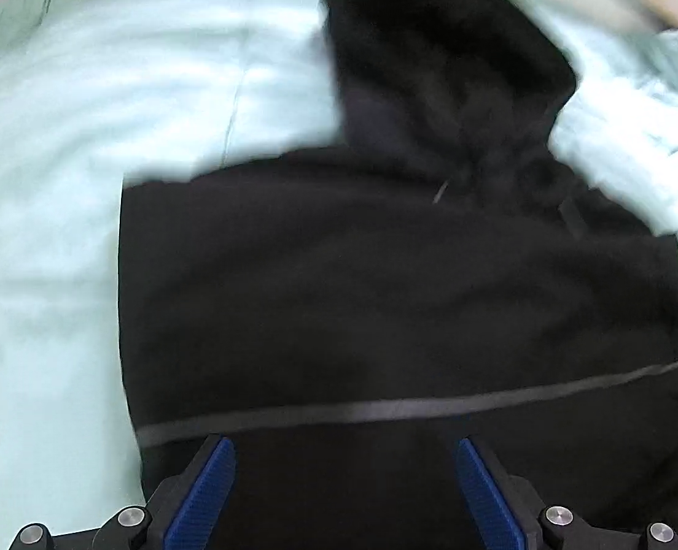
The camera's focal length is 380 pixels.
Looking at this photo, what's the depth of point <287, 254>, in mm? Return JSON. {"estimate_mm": 174}
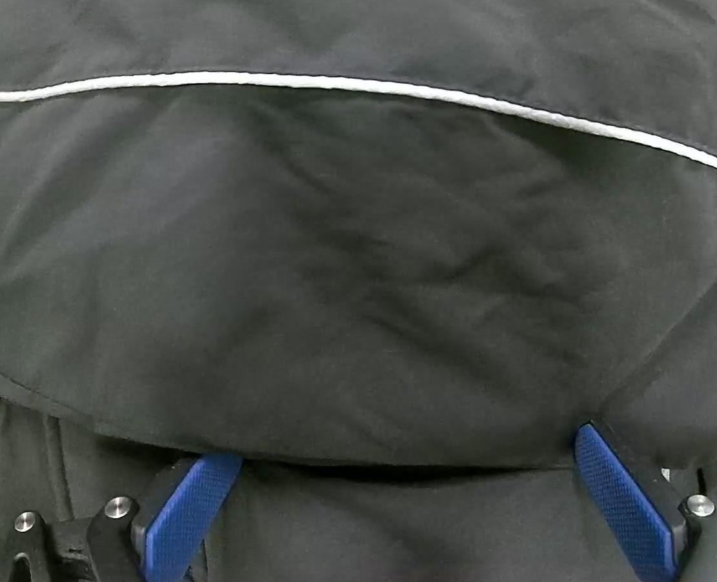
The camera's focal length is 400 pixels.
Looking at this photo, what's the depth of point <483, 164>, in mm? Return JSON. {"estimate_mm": 88}
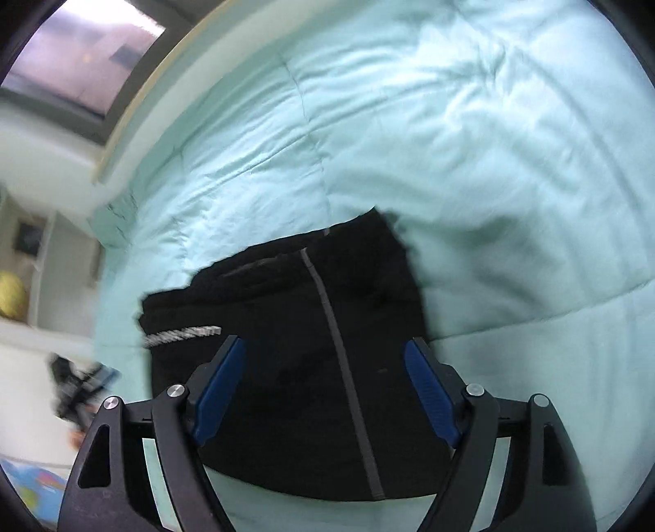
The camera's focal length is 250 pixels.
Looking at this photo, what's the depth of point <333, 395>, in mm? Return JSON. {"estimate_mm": 229}
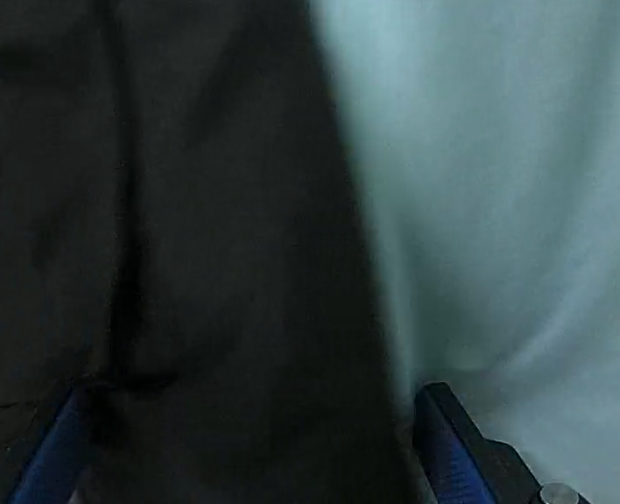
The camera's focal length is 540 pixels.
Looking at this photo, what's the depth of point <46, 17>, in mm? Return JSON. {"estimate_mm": 99}
